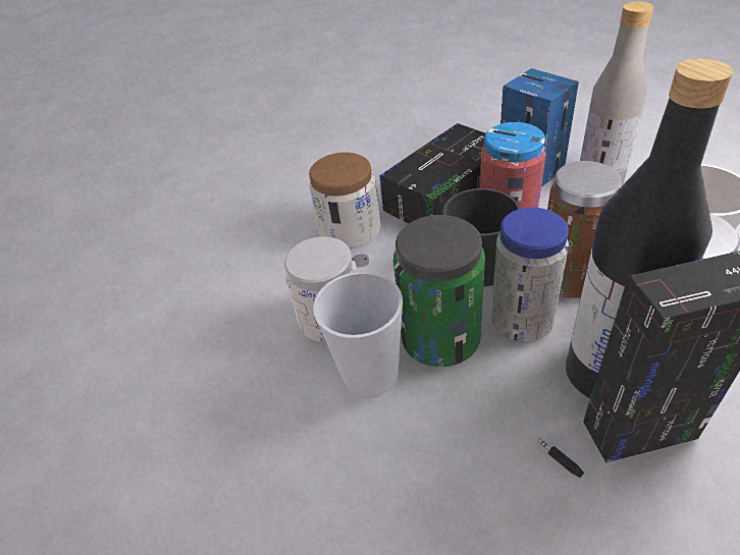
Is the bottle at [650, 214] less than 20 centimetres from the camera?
no
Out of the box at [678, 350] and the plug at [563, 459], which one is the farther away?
the plug
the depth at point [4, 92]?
~118.3 centimetres
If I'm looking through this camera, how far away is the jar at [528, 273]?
~49.2 centimetres
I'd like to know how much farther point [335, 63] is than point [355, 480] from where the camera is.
~63.5 centimetres
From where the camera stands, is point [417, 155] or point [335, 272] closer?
point [335, 272]
